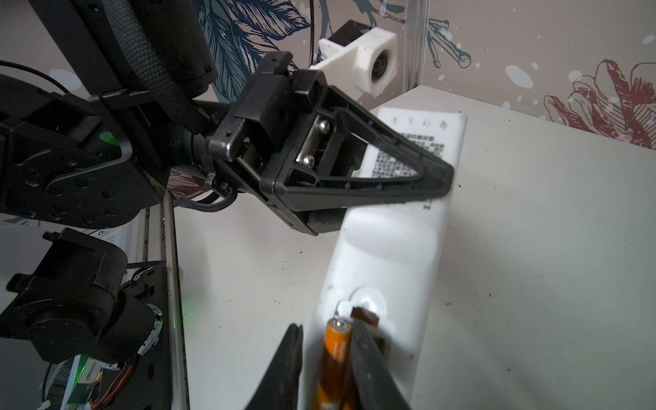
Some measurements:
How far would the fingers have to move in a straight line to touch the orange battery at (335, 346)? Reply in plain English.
Around 8 mm to the orange battery at (335, 346).
